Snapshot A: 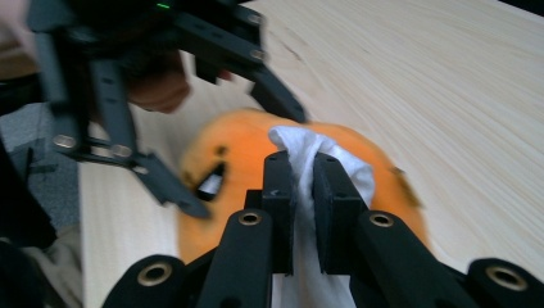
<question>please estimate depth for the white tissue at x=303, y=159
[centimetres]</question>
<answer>Around 10.0 centimetres.</answer>
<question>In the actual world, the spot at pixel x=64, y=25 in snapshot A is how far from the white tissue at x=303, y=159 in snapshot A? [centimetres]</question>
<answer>Around 12.3 centimetres.</answer>
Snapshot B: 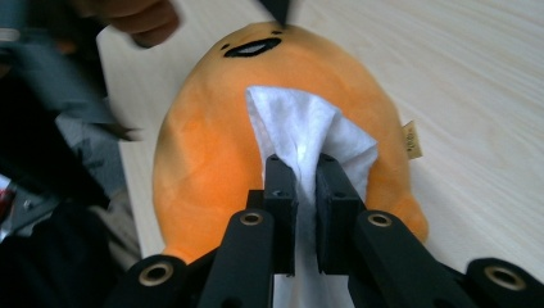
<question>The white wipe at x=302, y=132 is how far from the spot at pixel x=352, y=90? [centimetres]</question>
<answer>Around 3.2 centimetres.</answer>
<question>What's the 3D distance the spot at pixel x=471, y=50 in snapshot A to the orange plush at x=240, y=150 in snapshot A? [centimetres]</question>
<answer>Around 36.5 centimetres.</answer>
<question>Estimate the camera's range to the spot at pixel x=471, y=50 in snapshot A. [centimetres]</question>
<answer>Around 34.1 centimetres.</answer>
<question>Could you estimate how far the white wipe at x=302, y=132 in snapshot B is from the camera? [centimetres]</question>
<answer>Around 8.9 centimetres.</answer>
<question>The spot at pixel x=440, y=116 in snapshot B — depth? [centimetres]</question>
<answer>Around 20.3 centimetres.</answer>
